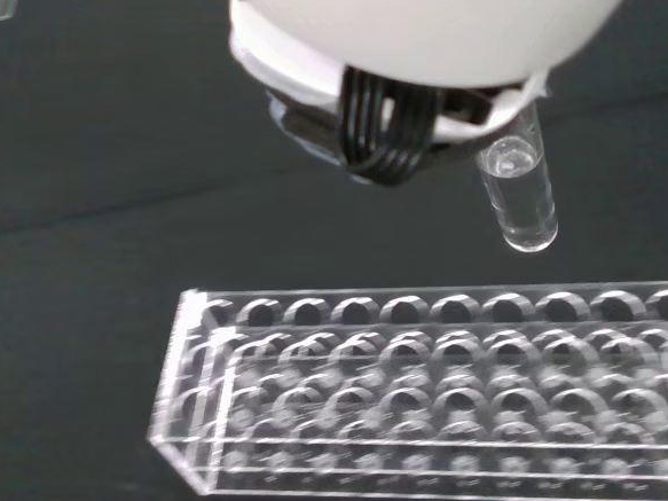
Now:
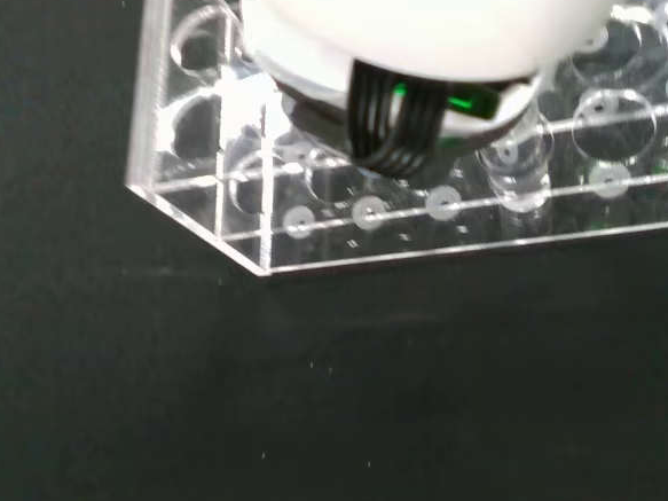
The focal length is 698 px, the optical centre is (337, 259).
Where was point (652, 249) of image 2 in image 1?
out of view
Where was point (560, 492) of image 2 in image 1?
out of view
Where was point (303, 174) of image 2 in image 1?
[241, 433]
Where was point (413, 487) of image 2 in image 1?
out of view
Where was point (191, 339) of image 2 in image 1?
out of view
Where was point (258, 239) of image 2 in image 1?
[206, 470]
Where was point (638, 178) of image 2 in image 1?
[431, 468]
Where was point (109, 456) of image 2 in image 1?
out of view
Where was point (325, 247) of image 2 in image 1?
[248, 482]
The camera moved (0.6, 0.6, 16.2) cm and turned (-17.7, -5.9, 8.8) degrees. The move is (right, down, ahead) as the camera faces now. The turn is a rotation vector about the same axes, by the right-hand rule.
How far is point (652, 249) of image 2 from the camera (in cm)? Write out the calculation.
In image 1: out of view, so can't triangulate
Depth by eye ≈ 19.9 cm
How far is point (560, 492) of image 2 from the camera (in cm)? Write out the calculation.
In image 1: out of view, so can't triangulate
Depth by eye ≈ 18.7 cm
